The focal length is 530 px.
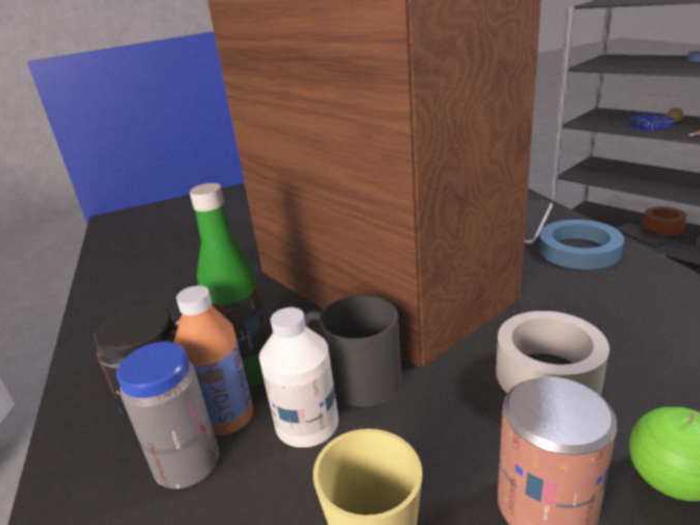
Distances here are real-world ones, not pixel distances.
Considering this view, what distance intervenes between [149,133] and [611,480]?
39.72 inches

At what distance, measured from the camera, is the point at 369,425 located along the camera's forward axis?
531 millimetres

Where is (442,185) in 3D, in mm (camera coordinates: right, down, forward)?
(89, -74, 519)

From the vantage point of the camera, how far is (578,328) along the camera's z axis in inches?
22.19

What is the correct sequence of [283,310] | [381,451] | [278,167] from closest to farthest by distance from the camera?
[381,451]
[283,310]
[278,167]

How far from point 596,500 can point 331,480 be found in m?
0.189

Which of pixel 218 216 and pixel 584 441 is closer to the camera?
pixel 584 441

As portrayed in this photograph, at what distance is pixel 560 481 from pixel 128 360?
35.1cm

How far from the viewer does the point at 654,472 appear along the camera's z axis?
1.383 feet

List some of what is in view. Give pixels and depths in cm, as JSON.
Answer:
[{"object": "bottle", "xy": [299, 381], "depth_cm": 47.3}, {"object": "jar", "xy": [168, 414], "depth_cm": 43.3}, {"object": "can", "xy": [554, 453], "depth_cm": 35.9}]

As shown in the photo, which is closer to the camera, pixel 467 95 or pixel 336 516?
pixel 336 516

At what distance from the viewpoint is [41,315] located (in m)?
1.984

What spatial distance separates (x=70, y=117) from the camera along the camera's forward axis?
1.022m

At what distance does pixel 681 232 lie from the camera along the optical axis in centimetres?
172.1

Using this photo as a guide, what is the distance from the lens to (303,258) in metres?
0.707

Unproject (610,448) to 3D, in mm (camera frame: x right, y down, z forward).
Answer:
(176, 126, 369)

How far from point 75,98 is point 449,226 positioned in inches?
33.34

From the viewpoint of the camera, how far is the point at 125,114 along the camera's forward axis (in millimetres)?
1055
